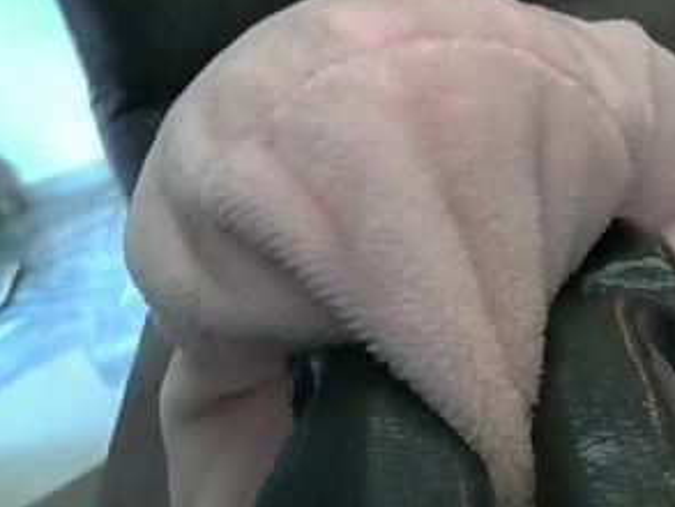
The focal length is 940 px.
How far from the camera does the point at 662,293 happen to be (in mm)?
76

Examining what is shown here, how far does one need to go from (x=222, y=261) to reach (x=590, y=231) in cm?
3.2

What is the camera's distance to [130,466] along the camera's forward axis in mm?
682

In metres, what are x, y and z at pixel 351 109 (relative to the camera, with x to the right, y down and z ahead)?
(0.001, -0.011, 0.071)

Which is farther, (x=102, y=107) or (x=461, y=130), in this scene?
(x=102, y=107)

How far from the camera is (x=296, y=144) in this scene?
0.236 feet

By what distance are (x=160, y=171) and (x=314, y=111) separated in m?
0.018

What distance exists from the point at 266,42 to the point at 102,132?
889 mm

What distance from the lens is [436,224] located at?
0.067 meters

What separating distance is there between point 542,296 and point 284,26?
0.111 feet

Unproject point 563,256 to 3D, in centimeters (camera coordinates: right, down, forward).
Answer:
(1.8, 0.0, 7.5)

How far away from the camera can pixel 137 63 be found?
2.916 feet

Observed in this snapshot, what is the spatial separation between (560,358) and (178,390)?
6.3 centimetres

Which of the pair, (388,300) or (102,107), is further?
(102,107)

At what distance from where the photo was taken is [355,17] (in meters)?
0.081

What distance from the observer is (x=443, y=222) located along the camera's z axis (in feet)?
0.222

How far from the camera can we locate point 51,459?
1155 mm

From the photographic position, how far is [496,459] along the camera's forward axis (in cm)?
6.1

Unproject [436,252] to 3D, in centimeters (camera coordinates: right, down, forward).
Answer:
(0.7, 0.0, 6.6)

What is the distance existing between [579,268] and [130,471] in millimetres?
640
